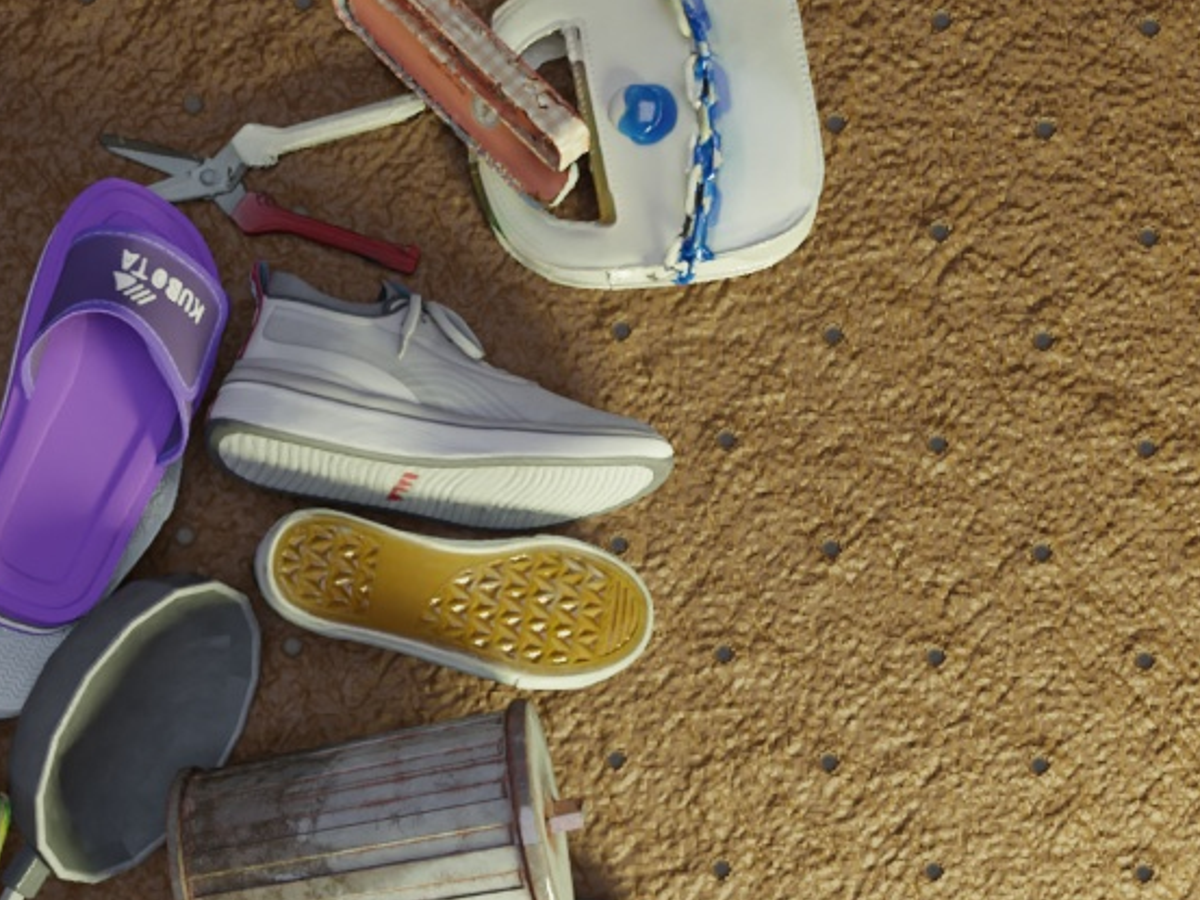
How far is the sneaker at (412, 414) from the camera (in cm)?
111.6
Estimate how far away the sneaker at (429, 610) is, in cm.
111.7
